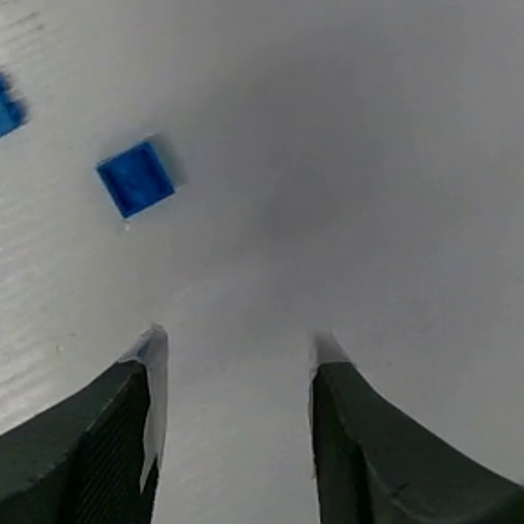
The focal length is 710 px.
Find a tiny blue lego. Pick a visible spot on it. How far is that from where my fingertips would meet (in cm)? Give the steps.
Where the fingertips would meet: at (236, 346), depth ≈ 14.9 cm
Tiny blue lego: at (135, 179), depth ≈ 19.5 cm
Ahead = object depth − fingertip depth = 19.5 − 14.9 = 4.6 cm
Right of the fingertips ≈ -2.9 cm
Down from the fingertips ≈ -4.0 cm
Total distance = √(ahead² + right² + down²) = √(4.6² + (-2.9)² + (-4.0)²) = 6.8 cm
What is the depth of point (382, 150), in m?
0.210
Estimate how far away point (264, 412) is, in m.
0.228
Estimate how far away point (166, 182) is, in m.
0.195
